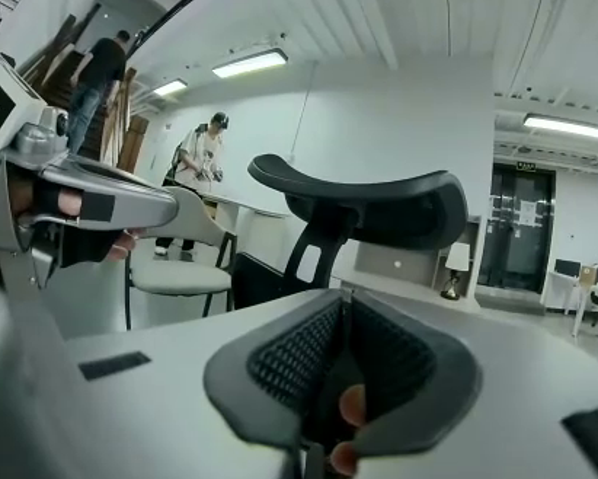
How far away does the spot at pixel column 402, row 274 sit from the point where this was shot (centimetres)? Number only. 165.0
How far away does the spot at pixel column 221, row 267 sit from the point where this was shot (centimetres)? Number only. 124.0
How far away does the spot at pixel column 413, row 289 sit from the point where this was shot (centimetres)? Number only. 147.2
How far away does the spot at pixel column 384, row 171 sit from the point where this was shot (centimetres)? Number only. 171.3
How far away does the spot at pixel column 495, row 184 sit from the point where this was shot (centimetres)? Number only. 311.2
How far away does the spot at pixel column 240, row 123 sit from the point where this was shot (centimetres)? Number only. 271.7
